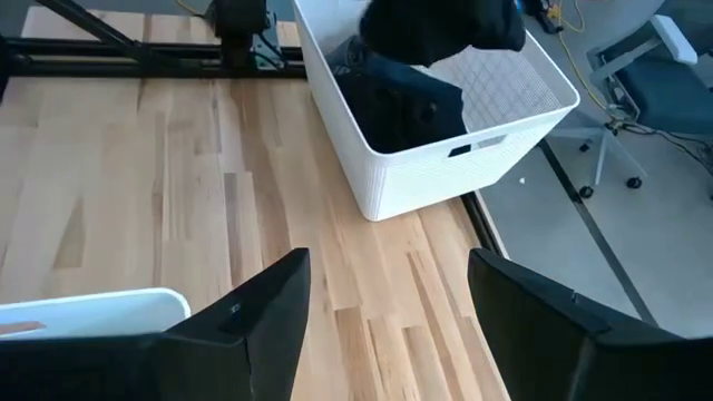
Is the distance from the camera to pixel 500,197 greater than the distance to the dark clothes near 402,106?
[A] No
[B] Yes
-> [B]
Quick one: depth of pixel 406,140?
[A] 11.2 centimeters
[B] 5.2 centimeters
[C] 24.1 centimeters
[D] 51.9 centimeters
-> [D]
Given pixel 647,335 and pixel 477,75, return the one closer to the camera.
[A] pixel 477,75
[B] pixel 647,335
-> [B]
What's the range from the camera to pixel 622,97?
[A] 170.7 centimeters
[B] 110.2 centimeters
-> [A]
